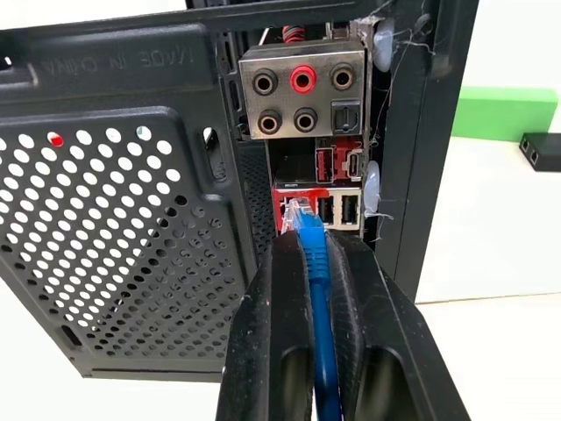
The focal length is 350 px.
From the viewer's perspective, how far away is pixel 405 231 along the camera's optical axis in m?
0.134

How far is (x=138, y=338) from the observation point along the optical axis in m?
0.186

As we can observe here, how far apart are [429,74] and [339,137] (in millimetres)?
33

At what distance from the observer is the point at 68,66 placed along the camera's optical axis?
10.2 centimetres

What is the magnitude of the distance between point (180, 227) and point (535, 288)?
0.245 metres

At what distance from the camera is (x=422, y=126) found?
0.109 metres

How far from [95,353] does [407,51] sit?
0.214m

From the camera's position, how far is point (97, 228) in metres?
0.140

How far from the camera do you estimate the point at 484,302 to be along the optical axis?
0.233 meters

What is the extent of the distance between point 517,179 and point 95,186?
388 millimetres

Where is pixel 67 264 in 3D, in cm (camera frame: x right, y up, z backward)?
(-9.4, -2.5, -15.5)

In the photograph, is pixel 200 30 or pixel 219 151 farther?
pixel 219 151

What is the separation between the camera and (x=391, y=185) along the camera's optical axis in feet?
0.402

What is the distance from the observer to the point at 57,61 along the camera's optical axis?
102 mm

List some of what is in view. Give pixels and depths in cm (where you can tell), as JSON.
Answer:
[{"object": "blue ethernet cable", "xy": [312, 263]}, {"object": "port", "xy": [287, 203], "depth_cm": 13.2}]

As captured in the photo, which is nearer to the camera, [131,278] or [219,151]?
[219,151]

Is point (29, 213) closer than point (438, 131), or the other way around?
point (438, 131)

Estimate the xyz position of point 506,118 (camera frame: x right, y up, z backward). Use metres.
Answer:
(0.272, 0.108, -0.404)
